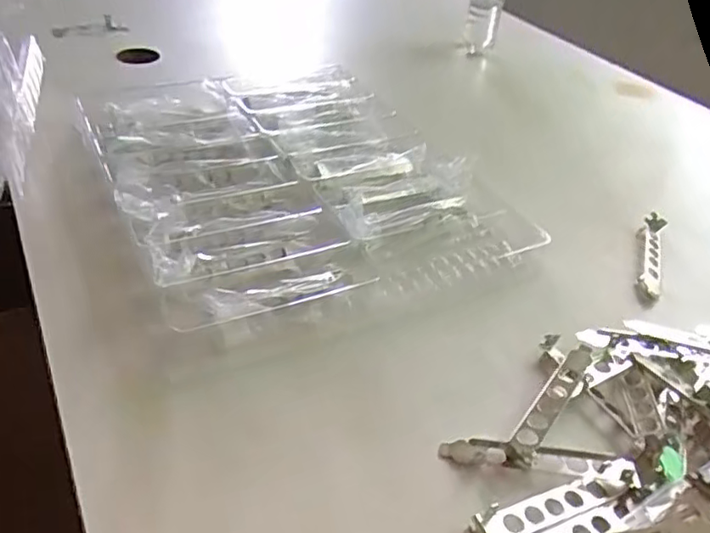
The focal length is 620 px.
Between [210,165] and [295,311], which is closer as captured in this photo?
[295,311]

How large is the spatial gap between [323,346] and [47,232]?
12.59 inches

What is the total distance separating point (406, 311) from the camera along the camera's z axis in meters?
0.496

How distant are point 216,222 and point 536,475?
31.8 cm

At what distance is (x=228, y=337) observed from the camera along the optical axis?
439 millimetres

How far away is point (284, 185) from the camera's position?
574 millimetres

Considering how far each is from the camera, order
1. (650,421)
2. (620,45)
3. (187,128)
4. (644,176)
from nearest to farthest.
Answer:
(650,421) → (187,128) → (644,176) → (620,45)

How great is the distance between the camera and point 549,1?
3.231 ft

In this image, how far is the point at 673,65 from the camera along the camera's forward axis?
1154 mm

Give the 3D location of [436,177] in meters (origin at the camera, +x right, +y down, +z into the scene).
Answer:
(0.078, -0.085, 0.594)

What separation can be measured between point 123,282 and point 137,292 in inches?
1.06

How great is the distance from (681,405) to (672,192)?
0.341 metres

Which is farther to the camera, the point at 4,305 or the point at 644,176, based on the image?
the point at 644,176

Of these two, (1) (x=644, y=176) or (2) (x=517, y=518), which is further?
(1) (x=644, y=176)

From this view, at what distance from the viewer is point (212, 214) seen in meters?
0.558

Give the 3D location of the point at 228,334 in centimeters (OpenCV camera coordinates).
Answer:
(-8.9, 4.8, 43.9)

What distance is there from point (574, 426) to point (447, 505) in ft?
0.386

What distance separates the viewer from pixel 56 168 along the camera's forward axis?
0.641 meters

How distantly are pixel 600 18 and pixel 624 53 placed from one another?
0.319ft

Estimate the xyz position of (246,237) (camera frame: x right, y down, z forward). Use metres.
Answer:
(-0.090, -0.024, 0.513)

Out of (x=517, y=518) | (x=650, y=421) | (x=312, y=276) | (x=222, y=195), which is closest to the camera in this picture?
(x=517, y=518)

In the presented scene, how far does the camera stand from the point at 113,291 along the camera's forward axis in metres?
0.508

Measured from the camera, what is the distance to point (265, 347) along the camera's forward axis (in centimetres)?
44.5
